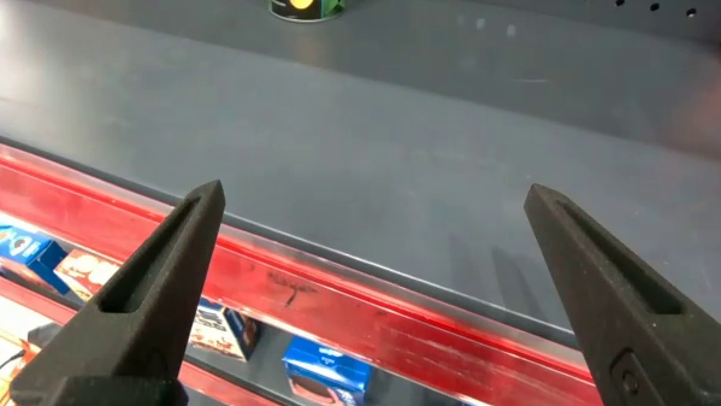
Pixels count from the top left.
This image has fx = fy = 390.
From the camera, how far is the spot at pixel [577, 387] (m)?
0.161 m, roughly.
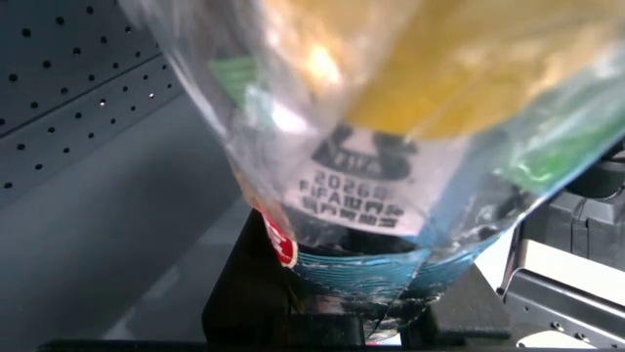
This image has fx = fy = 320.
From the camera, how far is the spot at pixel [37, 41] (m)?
0.241 m, roughly.
